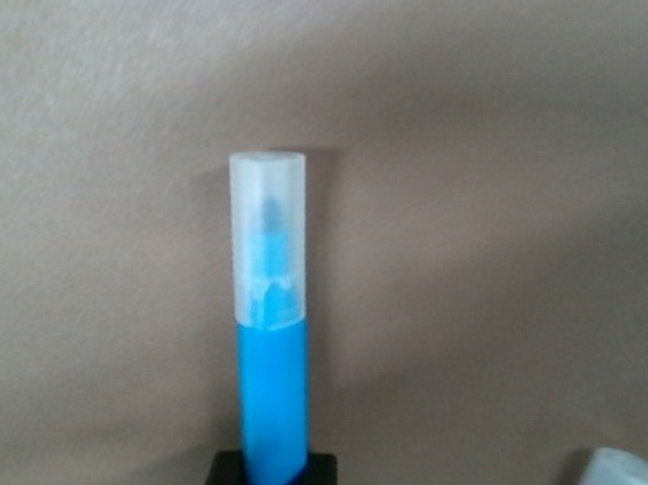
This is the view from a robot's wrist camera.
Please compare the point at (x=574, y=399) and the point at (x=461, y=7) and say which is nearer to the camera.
The point at (x=461, y=7).
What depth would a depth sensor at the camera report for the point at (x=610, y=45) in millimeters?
138 mm.
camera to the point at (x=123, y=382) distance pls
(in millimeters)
160 mm.
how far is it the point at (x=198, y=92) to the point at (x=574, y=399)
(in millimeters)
116 mm.
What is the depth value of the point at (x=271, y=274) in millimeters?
134 mm.
